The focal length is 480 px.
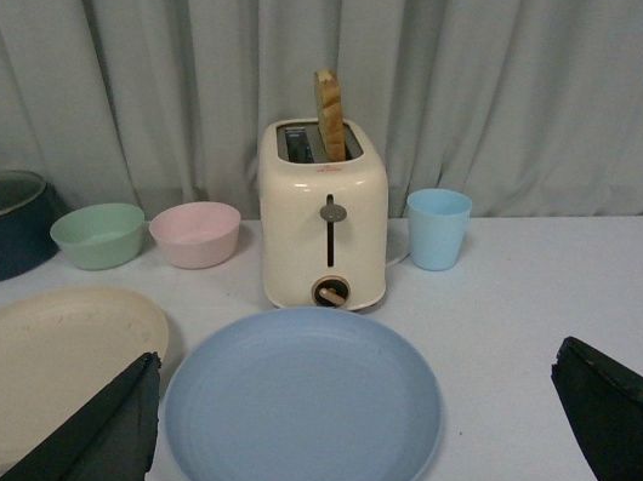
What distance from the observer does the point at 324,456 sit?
36.9cm

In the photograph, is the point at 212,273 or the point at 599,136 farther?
the point at 599,136

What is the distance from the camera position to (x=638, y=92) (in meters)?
0.62

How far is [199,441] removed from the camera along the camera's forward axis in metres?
0.37

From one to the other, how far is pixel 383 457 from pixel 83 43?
0.56 m

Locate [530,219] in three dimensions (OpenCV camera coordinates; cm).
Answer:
(30.5, -3.0, 72.0)

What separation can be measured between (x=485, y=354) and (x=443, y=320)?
0.199ft

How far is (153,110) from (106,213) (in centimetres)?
16.3

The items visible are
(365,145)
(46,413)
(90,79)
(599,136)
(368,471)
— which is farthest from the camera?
(599,136)

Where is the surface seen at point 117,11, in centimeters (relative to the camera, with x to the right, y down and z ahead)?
(-24.2, -27.1, 55.9)

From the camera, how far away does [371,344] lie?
0.47m

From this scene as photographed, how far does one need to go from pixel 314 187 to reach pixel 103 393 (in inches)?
15.09

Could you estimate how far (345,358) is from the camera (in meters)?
0.46

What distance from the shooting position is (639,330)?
514 mm

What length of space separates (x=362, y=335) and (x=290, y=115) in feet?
1.01

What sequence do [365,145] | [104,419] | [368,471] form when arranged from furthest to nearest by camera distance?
[365,145] > [368,471] > [104,419]

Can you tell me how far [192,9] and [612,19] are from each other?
482 mm

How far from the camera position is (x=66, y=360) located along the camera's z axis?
45.8 cm

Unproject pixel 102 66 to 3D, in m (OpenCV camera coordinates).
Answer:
(-0.279, -0.222, 0.601)

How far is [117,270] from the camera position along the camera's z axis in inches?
23.78

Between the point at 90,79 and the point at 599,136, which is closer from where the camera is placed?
the point at 90,79

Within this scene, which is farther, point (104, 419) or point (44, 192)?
point (44, 192)

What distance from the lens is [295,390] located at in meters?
0.43
